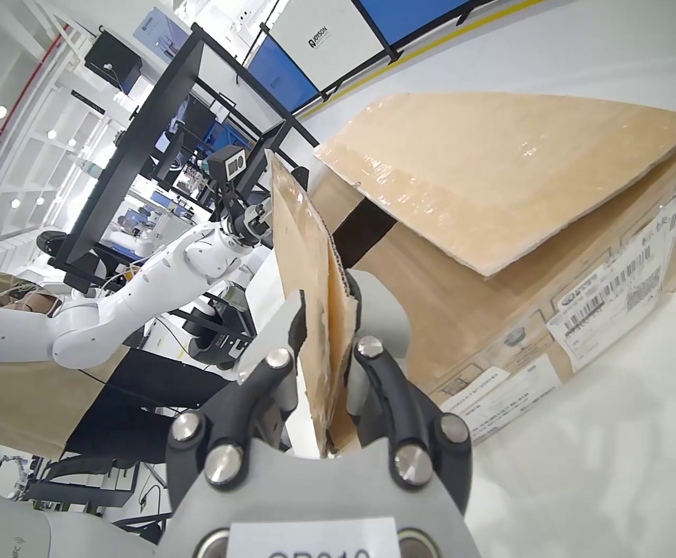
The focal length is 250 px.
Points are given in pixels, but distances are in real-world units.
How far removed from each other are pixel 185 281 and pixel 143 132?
523 millimetres

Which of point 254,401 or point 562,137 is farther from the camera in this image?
point 562,137

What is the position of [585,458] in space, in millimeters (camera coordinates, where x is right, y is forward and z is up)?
(190, 166, -133)

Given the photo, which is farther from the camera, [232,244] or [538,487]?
[232,244]

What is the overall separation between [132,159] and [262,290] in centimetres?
57.1

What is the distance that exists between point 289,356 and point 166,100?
96.2 cm

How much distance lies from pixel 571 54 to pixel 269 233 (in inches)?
65.72

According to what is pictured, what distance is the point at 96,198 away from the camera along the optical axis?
0.650 m

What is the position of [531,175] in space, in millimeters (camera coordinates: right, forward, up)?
(108, 127, 53)

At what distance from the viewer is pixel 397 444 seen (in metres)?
0.061

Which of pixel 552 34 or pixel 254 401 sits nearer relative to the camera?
pixel 254 401

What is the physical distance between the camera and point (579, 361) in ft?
0.582

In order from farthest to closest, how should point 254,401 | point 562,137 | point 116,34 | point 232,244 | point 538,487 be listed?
point 116,34 → point 232,244 → point 538,487 → point 562,137 → point 254,401

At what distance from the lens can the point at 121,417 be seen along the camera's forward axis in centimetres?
69.9

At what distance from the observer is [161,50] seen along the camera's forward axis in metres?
2.602

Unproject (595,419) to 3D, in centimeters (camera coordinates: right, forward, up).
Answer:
(20.2, 17.1, -10.8)

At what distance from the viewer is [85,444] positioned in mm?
643

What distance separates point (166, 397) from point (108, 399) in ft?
0.527

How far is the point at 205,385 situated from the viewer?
3.018 feet

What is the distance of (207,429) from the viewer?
6.6 centimetres

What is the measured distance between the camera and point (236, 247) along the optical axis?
0.452m

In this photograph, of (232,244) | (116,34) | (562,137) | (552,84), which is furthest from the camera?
(116,34)

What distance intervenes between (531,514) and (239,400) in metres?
0.252
